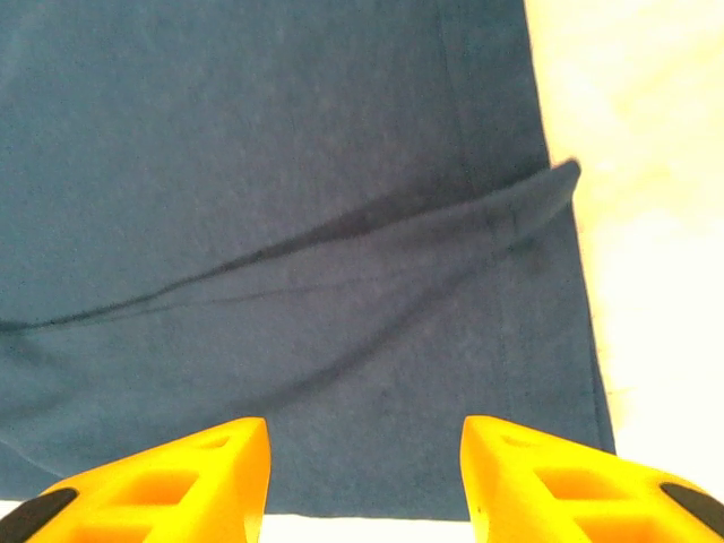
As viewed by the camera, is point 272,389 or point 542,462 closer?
point 542,462

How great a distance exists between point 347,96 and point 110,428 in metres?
0.188

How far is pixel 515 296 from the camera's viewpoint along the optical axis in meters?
0.149

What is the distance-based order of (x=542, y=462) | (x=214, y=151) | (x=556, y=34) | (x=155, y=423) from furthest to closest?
(x=155, y=423) > (x=214, y=151) > (x=556, y=34) > (x=542, y=462)

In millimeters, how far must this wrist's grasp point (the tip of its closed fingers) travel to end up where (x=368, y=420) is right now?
83

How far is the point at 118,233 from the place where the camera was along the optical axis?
7.64 inches

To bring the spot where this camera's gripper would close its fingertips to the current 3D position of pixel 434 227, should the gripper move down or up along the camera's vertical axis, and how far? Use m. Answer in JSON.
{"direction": "up", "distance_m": 0.051}

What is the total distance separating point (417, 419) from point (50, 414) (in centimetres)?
18.8

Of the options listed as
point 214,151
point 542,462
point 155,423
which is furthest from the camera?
point 155,423

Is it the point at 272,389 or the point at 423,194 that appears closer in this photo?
the point at 423,194

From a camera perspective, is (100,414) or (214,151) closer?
(214,151)

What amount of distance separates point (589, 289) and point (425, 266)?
0.175 ft

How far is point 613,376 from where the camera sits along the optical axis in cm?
14.4

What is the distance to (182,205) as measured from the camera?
182 mm

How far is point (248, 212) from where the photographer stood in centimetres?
17.4

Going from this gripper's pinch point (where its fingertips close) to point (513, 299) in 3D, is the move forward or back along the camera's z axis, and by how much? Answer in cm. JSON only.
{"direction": "forward", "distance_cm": 5.7}

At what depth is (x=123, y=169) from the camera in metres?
0.188

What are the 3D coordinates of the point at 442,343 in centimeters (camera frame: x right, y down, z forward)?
(3.1, 2.5, 15.9)

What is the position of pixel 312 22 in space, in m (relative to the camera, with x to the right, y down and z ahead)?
(-0.015, -0.088, 0.155)

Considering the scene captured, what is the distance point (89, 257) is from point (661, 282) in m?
0.225

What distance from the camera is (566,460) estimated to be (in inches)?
2.75

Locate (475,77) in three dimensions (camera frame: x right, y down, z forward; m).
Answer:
(0.038, -0.063, 0.142)

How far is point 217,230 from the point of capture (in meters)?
0.179

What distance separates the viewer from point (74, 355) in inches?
8.38

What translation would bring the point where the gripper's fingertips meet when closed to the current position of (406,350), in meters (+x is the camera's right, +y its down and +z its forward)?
(0.017, -0.007, 0.071)

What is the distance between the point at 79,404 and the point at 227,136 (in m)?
0.153

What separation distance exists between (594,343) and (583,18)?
100mm
